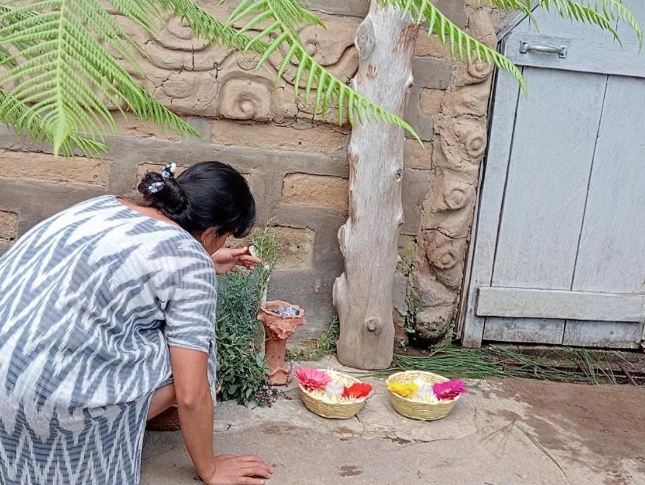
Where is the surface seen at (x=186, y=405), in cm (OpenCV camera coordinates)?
(-36, 43, 221)

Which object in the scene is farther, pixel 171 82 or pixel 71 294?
pixel 171 82

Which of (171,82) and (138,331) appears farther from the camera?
(171,82)

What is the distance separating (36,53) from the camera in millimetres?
885

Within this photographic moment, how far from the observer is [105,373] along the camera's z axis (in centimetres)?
216

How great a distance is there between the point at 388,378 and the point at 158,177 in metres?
1.46

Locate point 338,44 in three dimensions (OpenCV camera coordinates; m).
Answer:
(0.07, -0.83, 3.29)

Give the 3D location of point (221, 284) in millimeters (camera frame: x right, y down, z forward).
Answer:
(-384, 157, 3131)

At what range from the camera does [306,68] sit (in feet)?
3.30

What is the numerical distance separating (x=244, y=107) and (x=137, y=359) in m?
1.37

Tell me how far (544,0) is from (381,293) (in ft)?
7.39

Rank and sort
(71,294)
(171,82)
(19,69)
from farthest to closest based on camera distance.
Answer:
(171,82)
(71,294)
(19,69)

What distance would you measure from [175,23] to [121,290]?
4.82ft

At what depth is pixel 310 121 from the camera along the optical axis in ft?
11.0

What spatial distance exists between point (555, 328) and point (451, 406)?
1.05 metres

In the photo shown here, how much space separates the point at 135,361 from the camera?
223 centimetres

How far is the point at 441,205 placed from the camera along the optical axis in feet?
11.7

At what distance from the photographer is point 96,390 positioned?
6.98 feet

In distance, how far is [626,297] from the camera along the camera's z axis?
3.82m

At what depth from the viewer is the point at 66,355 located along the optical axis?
208cm

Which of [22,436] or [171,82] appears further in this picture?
[171,82]

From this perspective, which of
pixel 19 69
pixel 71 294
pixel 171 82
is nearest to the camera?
pixel 19 69

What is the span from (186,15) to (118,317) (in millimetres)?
1178
